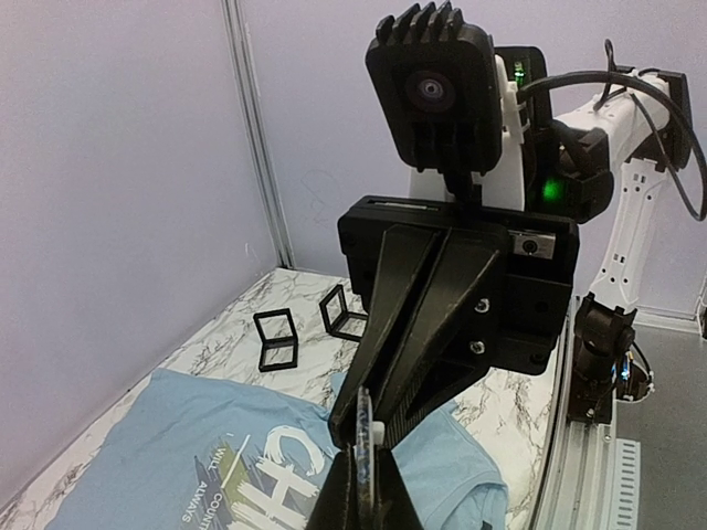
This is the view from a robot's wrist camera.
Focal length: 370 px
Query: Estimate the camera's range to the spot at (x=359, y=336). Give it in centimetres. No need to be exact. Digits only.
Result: 67
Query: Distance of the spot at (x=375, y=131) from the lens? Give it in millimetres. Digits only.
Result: 723
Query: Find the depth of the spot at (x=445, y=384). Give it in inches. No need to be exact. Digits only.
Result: 5
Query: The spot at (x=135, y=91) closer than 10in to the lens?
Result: no
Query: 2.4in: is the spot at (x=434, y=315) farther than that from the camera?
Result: yes
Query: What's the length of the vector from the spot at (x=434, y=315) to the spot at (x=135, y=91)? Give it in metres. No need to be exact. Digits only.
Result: 0.73
